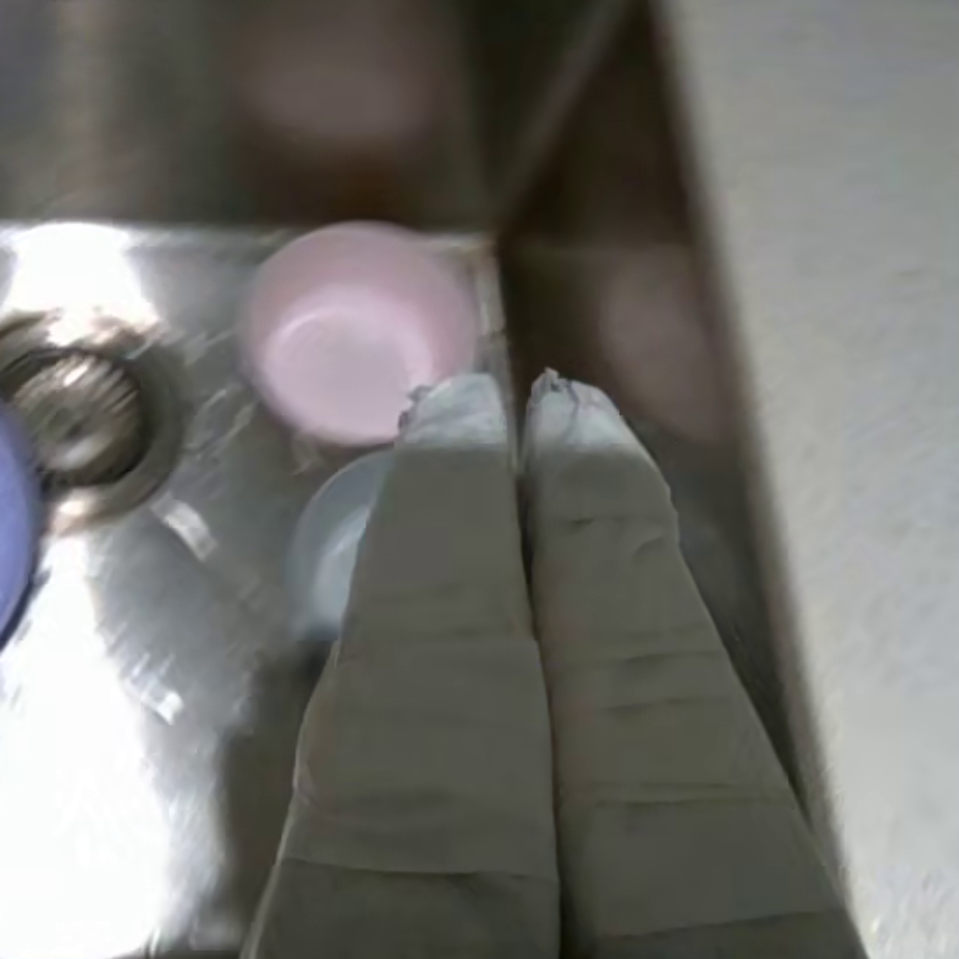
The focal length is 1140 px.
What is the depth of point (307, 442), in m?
0.607
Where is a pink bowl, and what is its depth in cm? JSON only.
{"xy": [359, 312], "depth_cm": 62.6}
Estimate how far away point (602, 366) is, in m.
0.527
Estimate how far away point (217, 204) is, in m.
0.614
